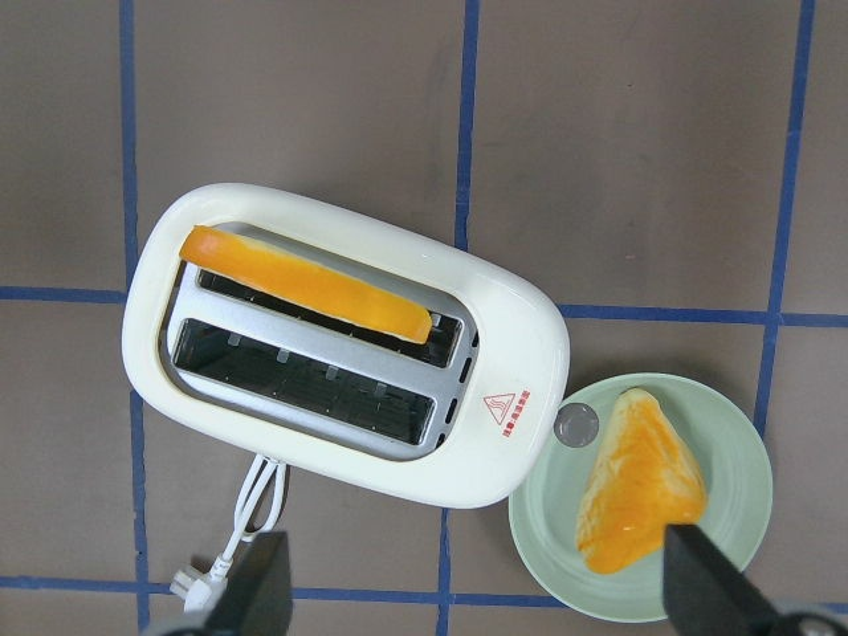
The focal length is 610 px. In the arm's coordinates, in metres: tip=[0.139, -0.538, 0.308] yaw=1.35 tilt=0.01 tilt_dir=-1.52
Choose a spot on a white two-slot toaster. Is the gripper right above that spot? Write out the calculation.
White two-slot toaster: at (443, 420)
Spot straight below the gripper: (454, 406)
Error right in the picture ≈ -0.006 m
Error up in the picture ≈ -0.007 m
Picture right, in the arm's axes = (cos(yaw), sin(yaw)) = (cos(1.35), sin(1.35)) = (0.219, 0.976)
Picture up, in the arm's axes = (-sin(yaw), cos(yaw)) = (-0.976, 0.219)
Move = error right * picture right + error up * picture up = -0.006 * (0.219, 0.976) + (-0.007) * (-0.976, 0.219) = (0.006, -0.007) m
Target = tip + move = (0.139, -0.538) + (0.006, -0.007) = (0.145, -0.545) m
Length of the move = sqrt(0.006^2 + (-0.007)^2) = 0.009 m
Lined up (within 0.02 m)? 0.009 < 0.02, so yes
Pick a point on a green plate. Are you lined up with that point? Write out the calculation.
Green plate: at (729, 449)
Spot straight below the gripper: (454, 406)
Error right in the picture ≈ 0.217 m
Error up in the picture ≈ -0.075 m
Picture right, in the arm's axes = (cos(yaw), sin(yaw)) = (cos(1.35), sin(1.35)) = (0.219, 0.976)
Picture up, in the arm's axes = (-sin(yaw), cos(yaw)) = (-0.976, 0.219)
Move = error right * picture right + error up * picture up = 0.217 * (0.219, 0.976) + (-0.075) * (-0.976, 0.219) = (0.121, 0.195) m
Target = tip + move = (0.139, -0.538) + (0.121, 0.195) = (0.260, -0.343) m
Length of the move = sqrt(0.121^2 + 0.195^2) = 0.229 m
Lined up (within 0.02 m)? 0.229 >= 0.02, so no
